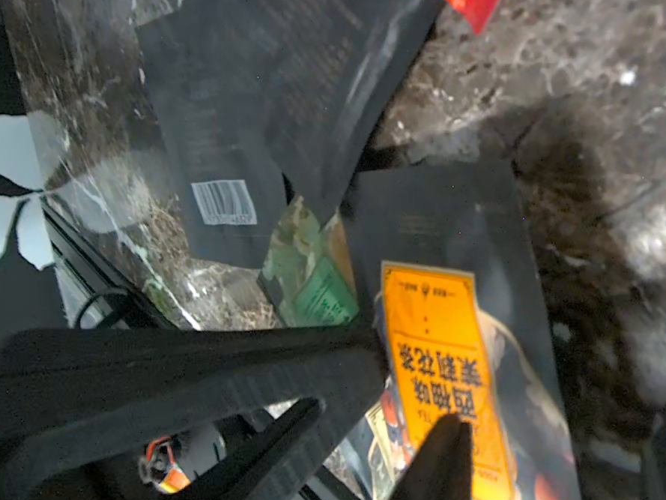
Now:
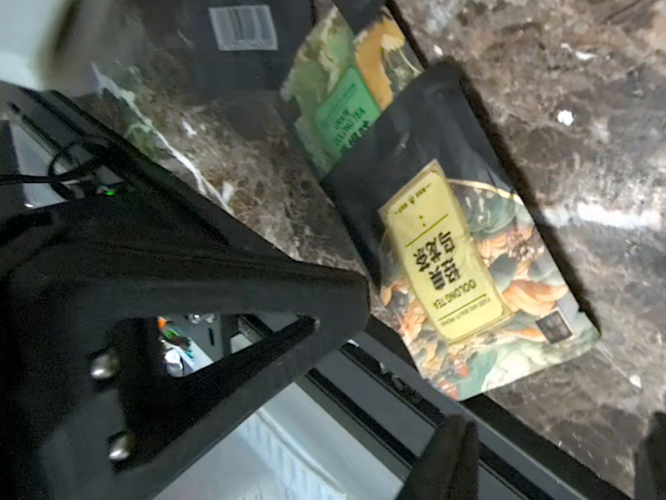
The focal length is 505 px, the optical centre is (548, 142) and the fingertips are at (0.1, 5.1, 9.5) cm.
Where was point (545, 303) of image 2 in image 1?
out of view
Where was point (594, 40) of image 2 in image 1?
[584, 244]
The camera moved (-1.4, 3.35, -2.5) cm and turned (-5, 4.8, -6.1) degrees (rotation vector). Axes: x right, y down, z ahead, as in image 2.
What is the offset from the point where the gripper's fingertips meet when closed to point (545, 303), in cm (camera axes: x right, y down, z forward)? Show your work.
Same point in image 1: out of view, so can't triangulate
Depth ≈ 14.4 cm
Right of the camera ≈ -0.1 cm
Down from the camera ≈ 4.3 cm
From the fingertips = (right, down, depth) - fingertips = (-0.1, 4.3, 14.4) - (0.1, 5.1, 9.5) = (-0.2, -0.8, 4.9) cm
Is that point where the fingertips would close? no
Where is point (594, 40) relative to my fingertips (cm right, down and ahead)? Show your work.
Same point in image 1: (584, 244)
Lens distortion: small, but non-square pixels can throw off triangulation
Depth ≈ 12.5 cm
Right of the camera ≈ 1.1 cm
Down from the camera ≈ -2.3 cm
From the fingertips = (right, down, depth) - fingertips = (1.1, -2.3, 12.5) - (0.1, 5.1, 9.5) = (1.0, -7.4, 3.0) cm
Is that point where the fingertips would close? no
